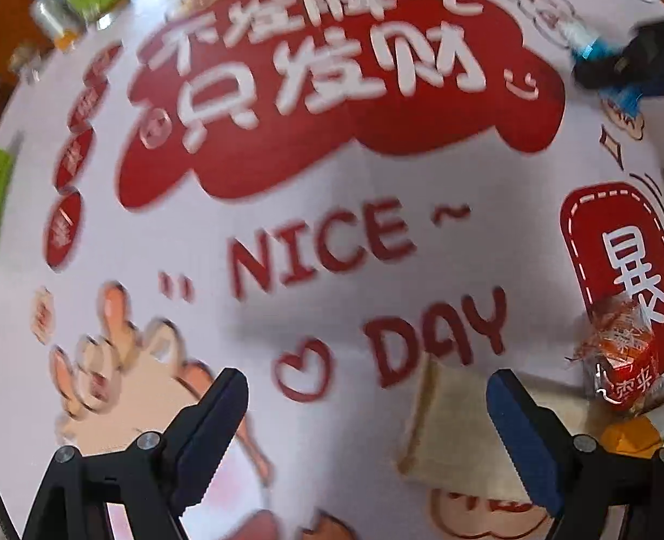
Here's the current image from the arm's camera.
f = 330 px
Out of the point at (x=561, y=77) and the tan packet at (x=451, y=430), which is closer in? Answer: The tan packet at (x=451, y=430)
The red snack at (x=623, y=356) and the point at (x=161, y=172): which of them is farther from the lens? Answer: The point at (x=161, y=172)
Tell me the distance between the point at (x=325, y=281) and the tan packet at (x=451, y=430). Round it. Say it as you would aloud. Answer: Nine centimetres
As seen in the photo, which lies farther from the camera: the point at (x=428, y=410) or the point at (x=222, y=108)? Answer: The point at (x=222, y=108)
Depth estimate for the point at (x=325, y=281), please. Round it. Say it as you would aloud. Answer: Fifteen centimetres
What is the distance between the camera and the point at (x=618, y=140)? Round it. Say it as you would aloud. Answer: Fifteen centimetres
